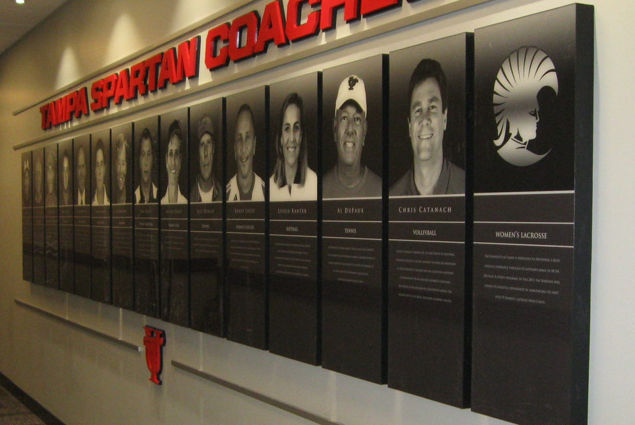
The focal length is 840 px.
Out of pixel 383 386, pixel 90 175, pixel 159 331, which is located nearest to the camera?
pixel 383 386

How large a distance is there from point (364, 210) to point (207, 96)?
1.73 m

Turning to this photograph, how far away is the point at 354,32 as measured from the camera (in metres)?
3.20

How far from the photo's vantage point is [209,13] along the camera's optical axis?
4.42 m

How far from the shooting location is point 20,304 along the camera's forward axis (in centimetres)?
812

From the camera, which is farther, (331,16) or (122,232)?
(122,232)

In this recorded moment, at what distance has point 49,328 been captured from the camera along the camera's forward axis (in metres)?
7.26

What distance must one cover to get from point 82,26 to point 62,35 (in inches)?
21.3

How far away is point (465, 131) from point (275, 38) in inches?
56.3

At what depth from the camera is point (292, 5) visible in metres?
3.59

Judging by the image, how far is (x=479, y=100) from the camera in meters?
2.50

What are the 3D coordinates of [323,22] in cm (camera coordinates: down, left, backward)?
(-76, -3, -336)

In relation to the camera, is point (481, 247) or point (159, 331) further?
point (159, 331)

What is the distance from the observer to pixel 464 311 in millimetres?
2575

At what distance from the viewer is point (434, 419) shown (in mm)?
2817

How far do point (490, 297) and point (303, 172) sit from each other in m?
1.21

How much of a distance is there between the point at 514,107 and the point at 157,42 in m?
3.15

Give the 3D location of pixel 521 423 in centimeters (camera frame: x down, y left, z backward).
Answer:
(58, -57, -239)

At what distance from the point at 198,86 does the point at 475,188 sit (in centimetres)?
235

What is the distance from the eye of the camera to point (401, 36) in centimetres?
295

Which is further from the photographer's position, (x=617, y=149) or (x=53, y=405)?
(x=53, y=405)

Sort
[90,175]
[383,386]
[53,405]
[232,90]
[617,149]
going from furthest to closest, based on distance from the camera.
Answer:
[53,405], [90,175], [232,90], [383,386], [617,149]

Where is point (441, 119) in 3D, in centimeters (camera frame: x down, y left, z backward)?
(-29, -39, -267)
